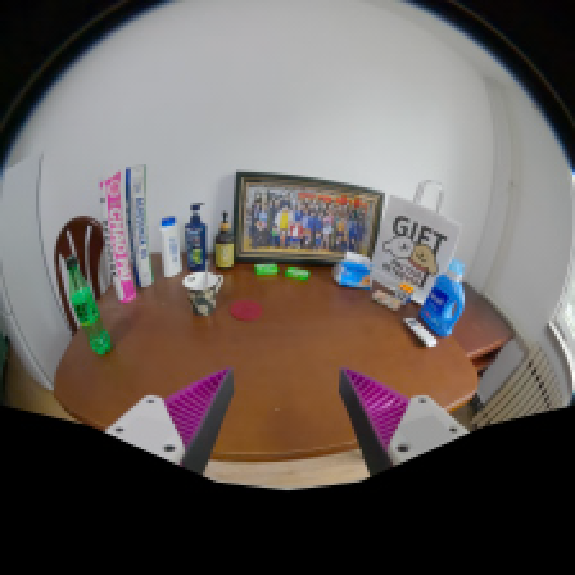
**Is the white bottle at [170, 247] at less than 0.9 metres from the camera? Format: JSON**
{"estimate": true}

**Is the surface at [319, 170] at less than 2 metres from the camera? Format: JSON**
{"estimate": true}

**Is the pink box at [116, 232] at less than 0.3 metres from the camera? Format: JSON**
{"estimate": false}

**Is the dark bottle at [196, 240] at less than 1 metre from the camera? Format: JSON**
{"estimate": true}

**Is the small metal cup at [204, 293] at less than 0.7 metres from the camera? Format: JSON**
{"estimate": true}

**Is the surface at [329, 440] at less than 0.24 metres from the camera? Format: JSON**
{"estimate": false}

